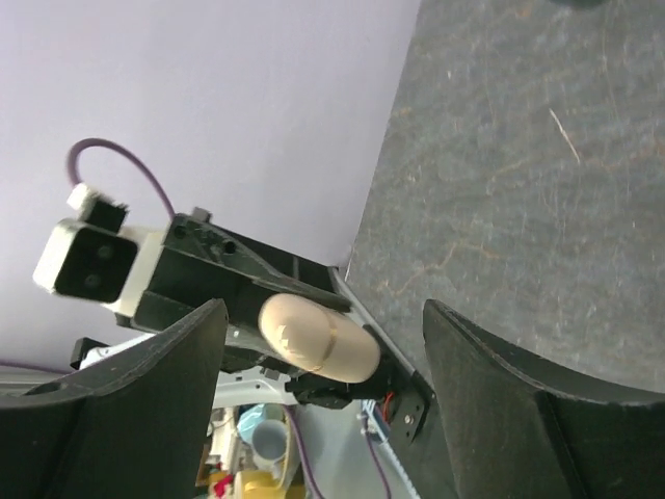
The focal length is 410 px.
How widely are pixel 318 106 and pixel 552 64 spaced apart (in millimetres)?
424

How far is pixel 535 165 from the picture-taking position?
394 millimetres

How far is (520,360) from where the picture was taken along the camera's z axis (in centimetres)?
8.8

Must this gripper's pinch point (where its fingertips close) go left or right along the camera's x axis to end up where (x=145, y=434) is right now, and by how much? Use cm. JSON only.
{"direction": "left", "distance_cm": 3.6}

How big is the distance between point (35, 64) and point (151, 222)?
0.282 meters

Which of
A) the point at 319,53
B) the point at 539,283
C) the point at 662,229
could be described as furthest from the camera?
the point at 319,53

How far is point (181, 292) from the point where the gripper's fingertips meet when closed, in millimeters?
128

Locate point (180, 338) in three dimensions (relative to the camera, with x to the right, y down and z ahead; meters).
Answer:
(-0.038, 0.022, 0.103)

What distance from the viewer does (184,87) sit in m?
0.660

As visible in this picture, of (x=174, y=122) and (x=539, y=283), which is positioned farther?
(x=174, y=122)

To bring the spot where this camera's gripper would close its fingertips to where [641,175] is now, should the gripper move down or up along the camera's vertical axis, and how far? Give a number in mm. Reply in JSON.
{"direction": "up", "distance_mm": 77}

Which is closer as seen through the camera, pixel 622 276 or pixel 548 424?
pixel 548 424

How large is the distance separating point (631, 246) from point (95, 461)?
1.166 ft

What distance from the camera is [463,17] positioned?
53.8 cm

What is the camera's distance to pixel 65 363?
757mm

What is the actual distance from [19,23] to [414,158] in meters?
0.595

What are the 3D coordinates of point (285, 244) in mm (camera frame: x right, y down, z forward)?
(-90, -11, 808)

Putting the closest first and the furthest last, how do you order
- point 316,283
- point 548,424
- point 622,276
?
1. point 548,424
2. point 316,283
3. point 622,276

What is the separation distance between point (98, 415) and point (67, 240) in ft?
0.643

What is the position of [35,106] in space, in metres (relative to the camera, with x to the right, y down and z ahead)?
(-0.446, -0.217, 0.608)

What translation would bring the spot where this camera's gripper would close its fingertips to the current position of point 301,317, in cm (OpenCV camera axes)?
(-0.9, 0.5, 0.4)

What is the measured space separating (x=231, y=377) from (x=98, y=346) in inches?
6.50

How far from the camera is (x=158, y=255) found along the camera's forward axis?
0.251 metres

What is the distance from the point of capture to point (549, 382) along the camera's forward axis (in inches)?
2.86

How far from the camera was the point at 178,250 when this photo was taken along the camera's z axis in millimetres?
229

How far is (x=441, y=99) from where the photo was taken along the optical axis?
1.841 feet

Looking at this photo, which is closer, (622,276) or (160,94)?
(622,276)
